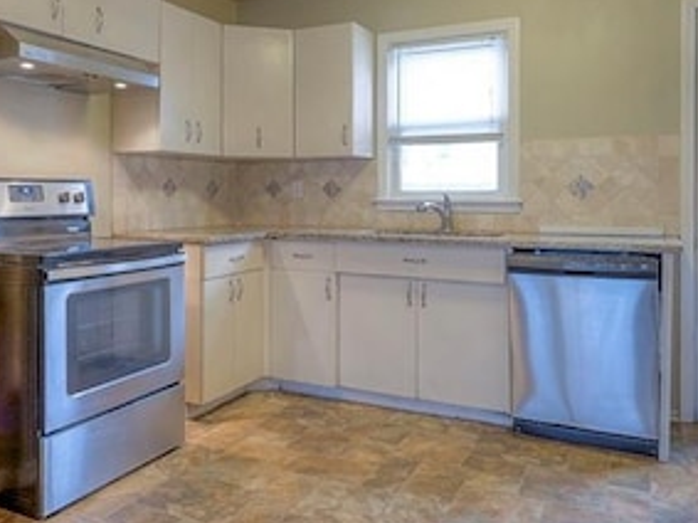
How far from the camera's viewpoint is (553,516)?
7.94ft

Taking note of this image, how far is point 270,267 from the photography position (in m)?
3.61

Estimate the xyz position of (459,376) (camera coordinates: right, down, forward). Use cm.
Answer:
(51, 53, 329)

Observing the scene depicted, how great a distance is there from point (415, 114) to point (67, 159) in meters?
1.92

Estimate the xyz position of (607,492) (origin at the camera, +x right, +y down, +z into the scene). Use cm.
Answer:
(93, 83, 262)

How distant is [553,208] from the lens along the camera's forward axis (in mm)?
3522

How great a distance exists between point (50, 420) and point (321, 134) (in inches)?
84.9

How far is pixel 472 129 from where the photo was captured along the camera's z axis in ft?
12.1

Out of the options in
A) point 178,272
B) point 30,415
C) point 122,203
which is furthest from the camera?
point 122,203

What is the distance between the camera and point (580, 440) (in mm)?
3082

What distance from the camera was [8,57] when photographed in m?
2.26

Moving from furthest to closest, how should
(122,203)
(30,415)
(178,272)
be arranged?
(122,203)
(178,272)
(30,415)

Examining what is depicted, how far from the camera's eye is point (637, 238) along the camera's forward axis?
3312mm

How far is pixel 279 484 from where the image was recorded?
2.59 m

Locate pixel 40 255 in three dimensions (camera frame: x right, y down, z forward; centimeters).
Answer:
(-104, -3, 217)

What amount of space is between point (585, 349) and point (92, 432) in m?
2.03

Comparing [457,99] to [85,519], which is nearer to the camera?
[85,519]

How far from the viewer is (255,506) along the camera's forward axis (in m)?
2.41

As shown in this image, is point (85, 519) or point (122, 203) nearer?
point (85, 519)

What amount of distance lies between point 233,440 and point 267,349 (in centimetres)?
72

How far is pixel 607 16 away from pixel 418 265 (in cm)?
157

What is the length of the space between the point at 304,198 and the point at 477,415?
163 centimetres

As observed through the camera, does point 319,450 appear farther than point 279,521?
Yes
